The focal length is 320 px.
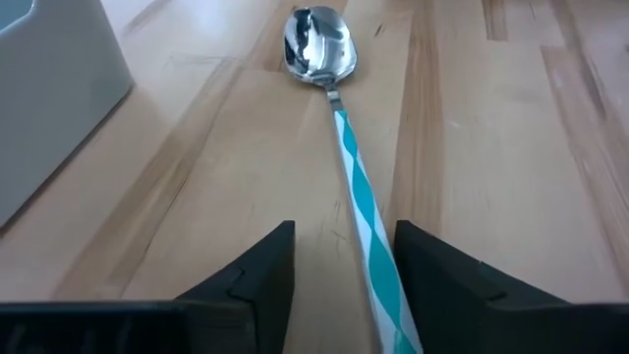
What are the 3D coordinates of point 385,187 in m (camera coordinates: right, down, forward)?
(0.027, 0.003, 0.124)

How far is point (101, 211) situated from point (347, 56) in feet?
0.410

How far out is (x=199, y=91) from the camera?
159 mm

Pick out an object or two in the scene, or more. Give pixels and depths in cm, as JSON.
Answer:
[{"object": "spoon", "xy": [351, 161], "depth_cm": 12.6}]

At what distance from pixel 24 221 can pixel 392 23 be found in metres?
0.200

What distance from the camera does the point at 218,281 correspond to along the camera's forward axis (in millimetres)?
64

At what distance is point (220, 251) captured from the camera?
11.0 cm

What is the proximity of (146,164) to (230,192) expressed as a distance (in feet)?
0.131

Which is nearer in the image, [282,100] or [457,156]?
[457,156]

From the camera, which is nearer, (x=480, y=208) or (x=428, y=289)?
(x=428, y=289)

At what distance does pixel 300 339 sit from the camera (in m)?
0.095

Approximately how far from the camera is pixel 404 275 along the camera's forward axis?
9.6cm

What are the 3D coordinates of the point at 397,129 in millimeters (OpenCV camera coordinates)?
(36, -22, 141)

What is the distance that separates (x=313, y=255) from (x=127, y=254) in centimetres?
6.4

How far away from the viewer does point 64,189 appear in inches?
4.97

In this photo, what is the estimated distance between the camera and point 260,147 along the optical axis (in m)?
0.139

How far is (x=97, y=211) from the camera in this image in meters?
0.120

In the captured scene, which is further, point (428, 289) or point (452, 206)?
point (452, 206)
